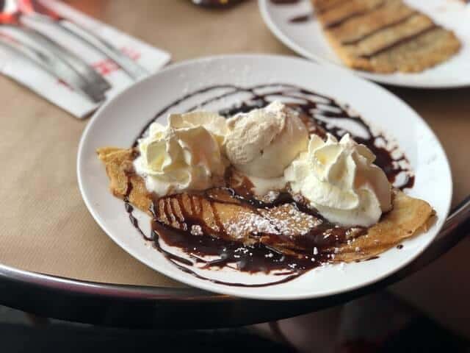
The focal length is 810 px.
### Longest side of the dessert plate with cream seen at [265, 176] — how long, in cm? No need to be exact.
It's 26 cm long.

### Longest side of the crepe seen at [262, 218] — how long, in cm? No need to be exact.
It's 21 cm long.

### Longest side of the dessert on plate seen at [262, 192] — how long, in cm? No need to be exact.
It's 22 cm long.

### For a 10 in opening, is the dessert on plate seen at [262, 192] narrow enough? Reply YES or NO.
YES.

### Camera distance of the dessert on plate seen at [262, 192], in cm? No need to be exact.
About 57 cm.

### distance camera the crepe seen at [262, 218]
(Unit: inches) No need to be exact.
It's about 22 in away.

